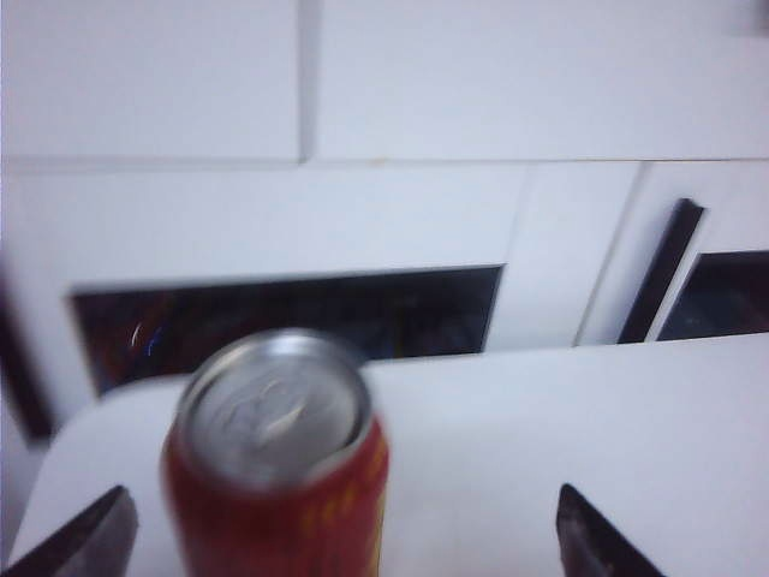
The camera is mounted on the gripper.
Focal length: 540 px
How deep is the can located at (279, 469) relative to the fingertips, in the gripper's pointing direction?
about 30 mm
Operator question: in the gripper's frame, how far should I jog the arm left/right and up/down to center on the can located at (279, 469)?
left by 20 mm and down by 28 mm
